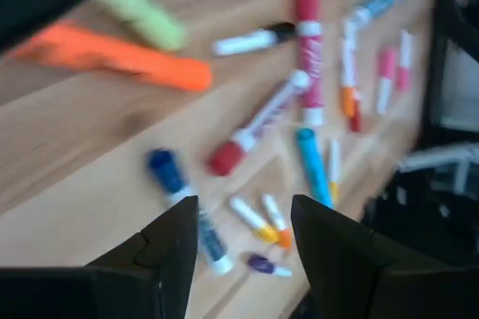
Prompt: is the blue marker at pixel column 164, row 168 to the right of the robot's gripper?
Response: Nope

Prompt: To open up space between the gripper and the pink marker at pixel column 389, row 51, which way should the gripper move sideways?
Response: Left

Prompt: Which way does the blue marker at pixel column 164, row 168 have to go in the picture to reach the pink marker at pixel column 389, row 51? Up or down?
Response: Up

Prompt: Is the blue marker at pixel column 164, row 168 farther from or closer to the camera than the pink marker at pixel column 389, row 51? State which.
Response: Closer

